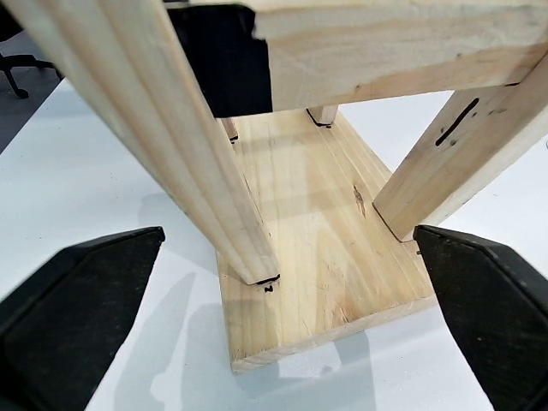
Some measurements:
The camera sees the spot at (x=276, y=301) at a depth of 13.4cm.
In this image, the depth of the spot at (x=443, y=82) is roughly 7.4cm.
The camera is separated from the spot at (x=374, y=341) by 14.4cm.
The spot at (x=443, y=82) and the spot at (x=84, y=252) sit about 10.6cm from each other.
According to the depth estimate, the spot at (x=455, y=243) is 7.7cm from the camera.
